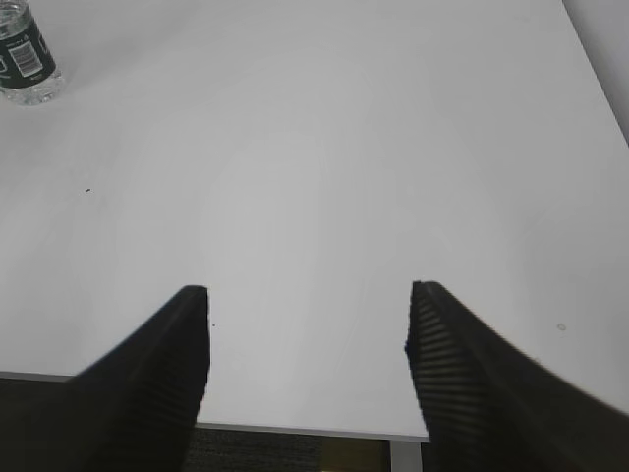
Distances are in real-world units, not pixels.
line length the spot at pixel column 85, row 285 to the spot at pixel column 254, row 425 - 5.9 inches
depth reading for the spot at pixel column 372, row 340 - 12.4 inches
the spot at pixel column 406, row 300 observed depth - 13.1 inches
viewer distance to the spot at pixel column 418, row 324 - 4.4 inches
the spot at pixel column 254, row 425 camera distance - 11.1 inches
